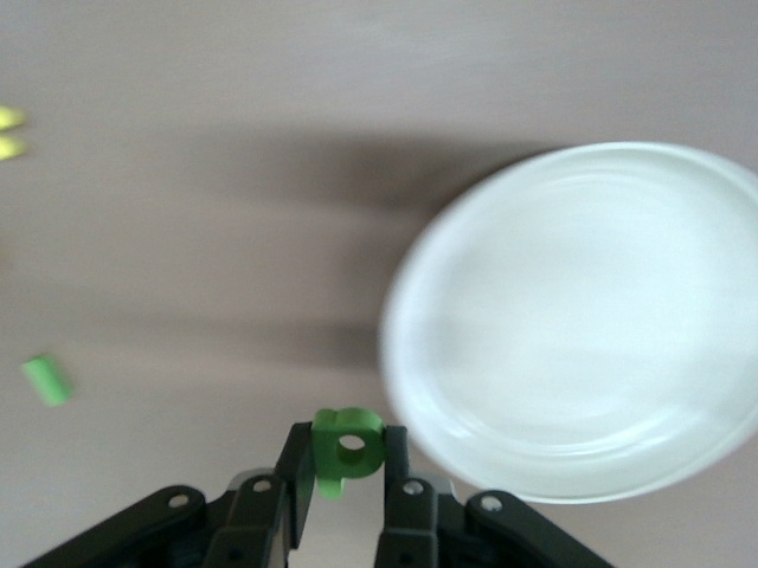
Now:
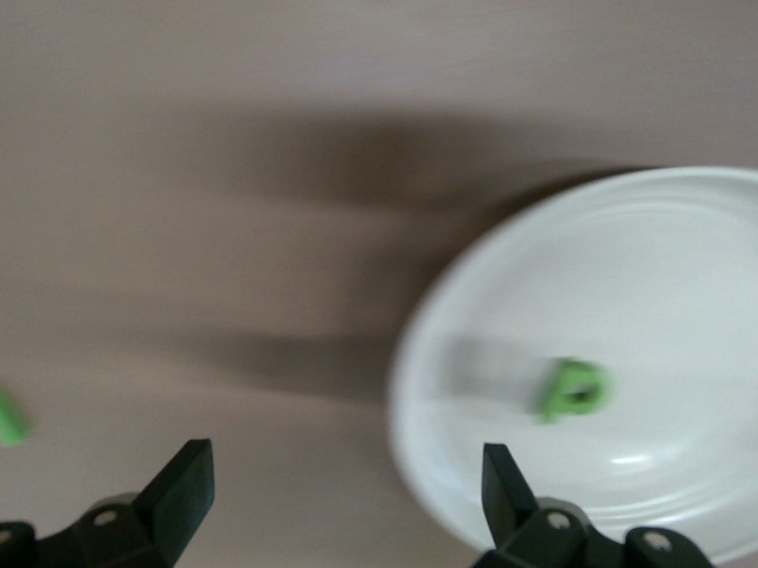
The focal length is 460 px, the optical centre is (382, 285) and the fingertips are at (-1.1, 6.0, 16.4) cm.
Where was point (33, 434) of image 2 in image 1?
[78, 395]
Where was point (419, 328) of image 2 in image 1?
[395, 315]
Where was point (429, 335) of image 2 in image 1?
[406, 320]
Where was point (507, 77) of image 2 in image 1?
[470, 79]
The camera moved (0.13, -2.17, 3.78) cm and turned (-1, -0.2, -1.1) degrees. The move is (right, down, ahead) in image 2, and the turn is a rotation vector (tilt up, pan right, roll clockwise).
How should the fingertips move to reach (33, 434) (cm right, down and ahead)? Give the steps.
In image 1: (78, 395)
Lens distortion: small
Without the rotation = (78, 395) rotated by (1, 0.2, 1.1) degrees = (80, 381)
Parallax in y = 381 − 434 = -53 px
Pixels from centre = 381 − 285 = 96 px
Depth = (focal length × move down − pixels from centre × move ahead) / parallax = (460 × (-2.17) − 96 × 3.78) / (-53) = (-998.2 − 362.88) / (-53) = -1361.08 / (-53) = 25.7 cm
Right of the camera ≈ -19.7 cm
Down from the camera ≈ 8.4 cm
Offset = (right, down, depth) − fingertips = (-19.7, 8.4, 25.7) − (-1.1, 6.0, 16.4) = (-18.6, 2.4, 9.3) cm
Would closing now pinch that exact spot? no
